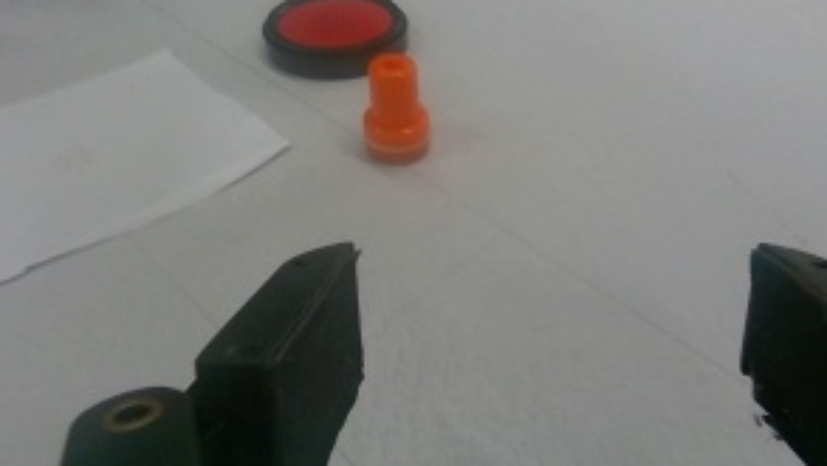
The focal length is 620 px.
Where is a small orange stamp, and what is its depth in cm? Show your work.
Position in the image: (399, 111)
Edges: (397, 55), (397, 165)
Span in the image = 165 - 55 = 110 px
Actual span: about 4.2 cm
Depth = focal length * actual span / span in the image = 620 * 4.2 / 110 = 23.7 cm
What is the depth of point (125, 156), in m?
0.239
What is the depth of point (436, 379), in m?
0.175
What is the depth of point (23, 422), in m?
0.162
